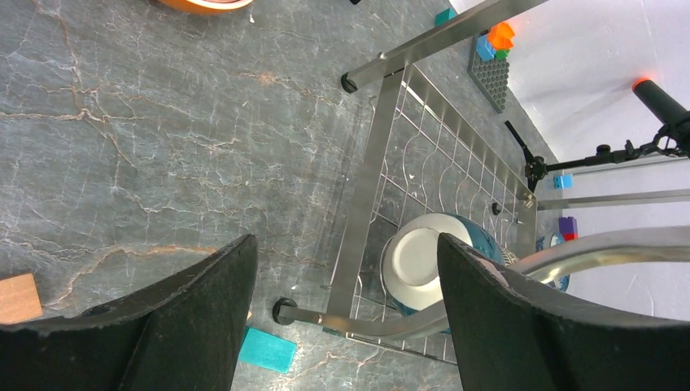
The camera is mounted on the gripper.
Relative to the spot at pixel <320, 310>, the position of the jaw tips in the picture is higher.
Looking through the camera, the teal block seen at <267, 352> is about 278 mm away.
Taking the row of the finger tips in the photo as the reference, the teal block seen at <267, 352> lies below it.
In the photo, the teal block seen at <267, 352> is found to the left of the gripper.
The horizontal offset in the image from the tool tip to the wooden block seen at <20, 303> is 174 mm left.
